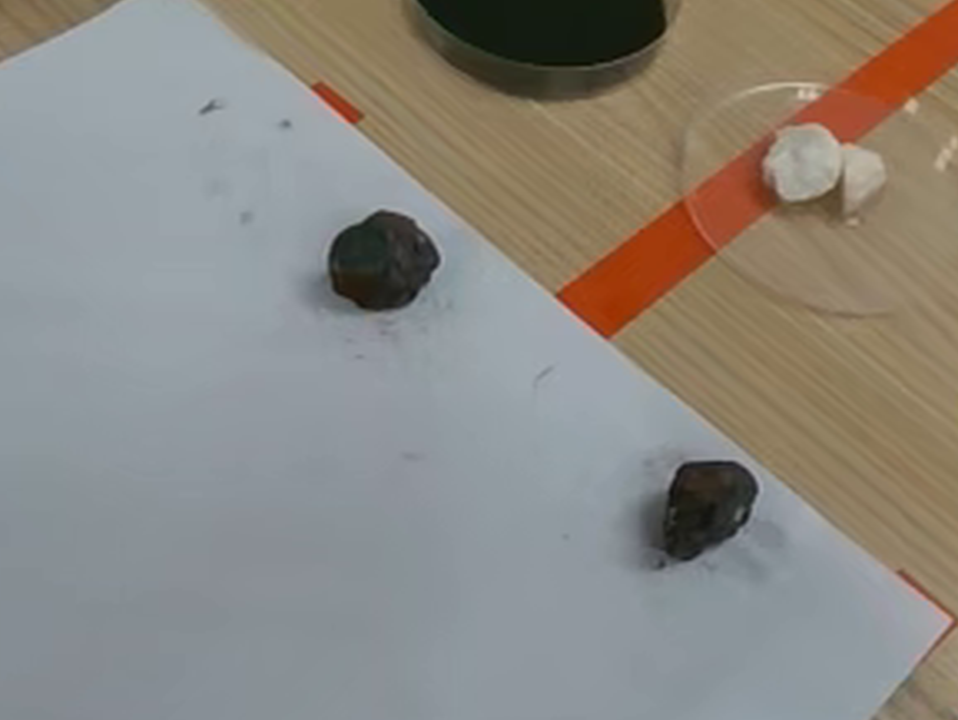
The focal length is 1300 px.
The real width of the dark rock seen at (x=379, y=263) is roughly 2.6 cm.
